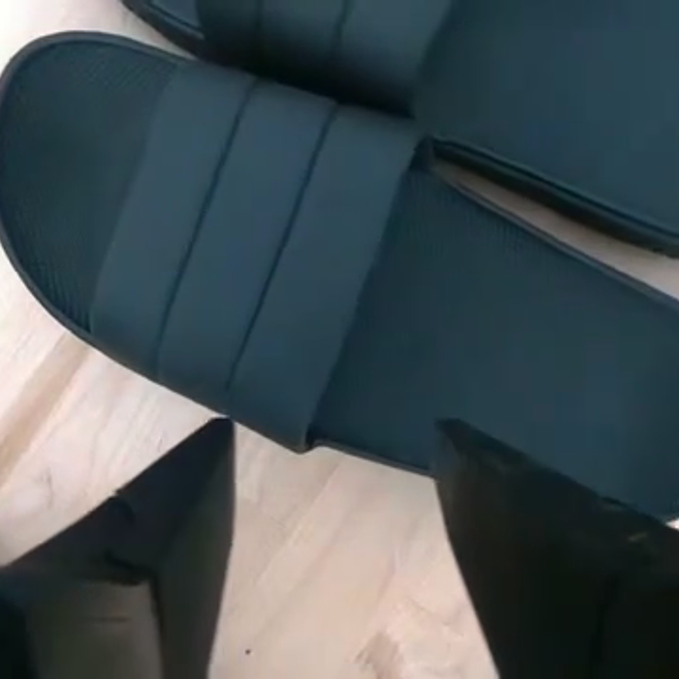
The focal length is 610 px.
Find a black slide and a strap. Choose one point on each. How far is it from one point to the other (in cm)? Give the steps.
Black slide: pixel (238, 234), depth ~ 15.4 cm
Strap: pixel (272, 170), depth ~ 15.3 cm
Offset across the image ~ 1.8 cm
Depth offset = 15.4 - 15.3 = 0.1 cm
Distance = sqrt(offset across the image**2 + depth offset**2) = sqrt(1.8**2 + 0.1**2) = 1.8 cm
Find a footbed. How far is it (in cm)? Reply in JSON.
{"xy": [512, 338], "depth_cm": 18.6}
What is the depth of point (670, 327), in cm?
18.3
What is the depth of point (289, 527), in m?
0.22
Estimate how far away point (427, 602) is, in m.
0.22
